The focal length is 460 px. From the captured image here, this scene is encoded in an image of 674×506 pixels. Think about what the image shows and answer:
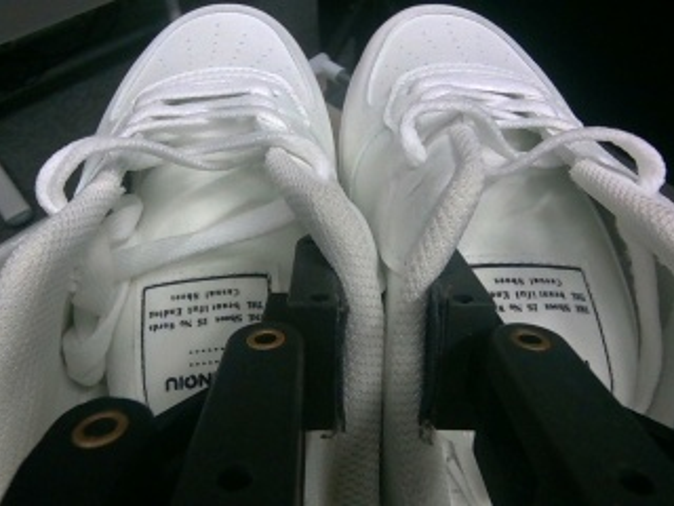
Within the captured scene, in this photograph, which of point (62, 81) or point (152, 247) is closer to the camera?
point (152, 247)

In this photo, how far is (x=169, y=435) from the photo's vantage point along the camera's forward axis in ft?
0.21

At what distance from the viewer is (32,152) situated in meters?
1.34

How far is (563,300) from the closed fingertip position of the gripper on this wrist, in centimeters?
6.0

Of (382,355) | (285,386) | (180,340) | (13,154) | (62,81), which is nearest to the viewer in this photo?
(285,386)

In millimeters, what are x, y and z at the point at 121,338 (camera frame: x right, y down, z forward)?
(-57, 23, 120)

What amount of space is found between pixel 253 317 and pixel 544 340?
0.08 meters

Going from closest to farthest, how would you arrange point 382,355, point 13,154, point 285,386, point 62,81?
point 285,386 → point 382,355 → point 13,154 → point 62,81

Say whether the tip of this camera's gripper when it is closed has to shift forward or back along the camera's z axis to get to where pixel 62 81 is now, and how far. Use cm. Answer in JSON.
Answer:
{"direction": "forward", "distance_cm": 141.4}

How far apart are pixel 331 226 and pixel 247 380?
0.04 m

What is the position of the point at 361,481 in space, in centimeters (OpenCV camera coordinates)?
(0.5, 4.3, 8.5)

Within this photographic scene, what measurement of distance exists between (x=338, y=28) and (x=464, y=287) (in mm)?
1459

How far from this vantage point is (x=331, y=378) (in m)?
0.08

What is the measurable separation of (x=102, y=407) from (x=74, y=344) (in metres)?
0.06

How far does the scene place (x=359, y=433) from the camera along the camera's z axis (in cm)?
8.6

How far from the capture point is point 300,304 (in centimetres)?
8.2

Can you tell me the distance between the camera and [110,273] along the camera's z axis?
0.12 metres

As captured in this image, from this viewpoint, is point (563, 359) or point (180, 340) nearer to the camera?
point (563, 359)

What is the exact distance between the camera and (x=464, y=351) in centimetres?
8.0

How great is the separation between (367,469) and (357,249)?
42 millimetres

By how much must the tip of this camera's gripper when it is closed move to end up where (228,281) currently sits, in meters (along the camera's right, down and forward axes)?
(-0.039, 0.001, 0.017)

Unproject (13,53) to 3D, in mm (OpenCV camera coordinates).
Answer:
(-1138, -701, 1576)

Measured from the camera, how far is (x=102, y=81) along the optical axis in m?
1.54

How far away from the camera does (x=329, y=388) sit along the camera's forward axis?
8.2 centimetres

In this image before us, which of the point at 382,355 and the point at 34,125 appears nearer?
the point at 382,355

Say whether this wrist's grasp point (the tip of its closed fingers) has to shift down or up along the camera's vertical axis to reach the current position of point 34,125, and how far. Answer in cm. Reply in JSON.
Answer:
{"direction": "up", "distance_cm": 40.7}
